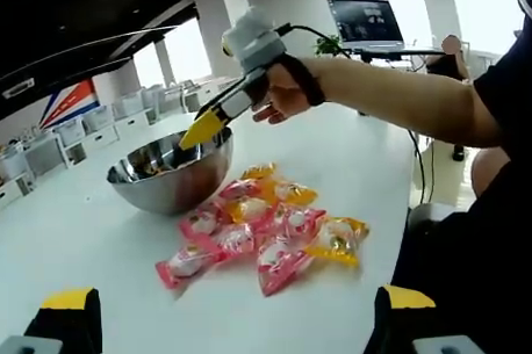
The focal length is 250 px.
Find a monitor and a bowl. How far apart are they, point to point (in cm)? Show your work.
Monitor: pixel (365, 19), depth ~ 72.2 cm
Bowl: pixel (166, 179), depth ~ 26.8 cm
Difference across the image ~ 84.5 cm
Depth difference = 72.2 - 26.8 = 45.4 cm
Total distance = sqrt(difference across the image**2 + depth difference**2) = sqrt(84.5**2 + 45.4**2) = 95.9 cm
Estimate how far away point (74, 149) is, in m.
2.013
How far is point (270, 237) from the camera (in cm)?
23.4
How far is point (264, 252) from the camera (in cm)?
21.7
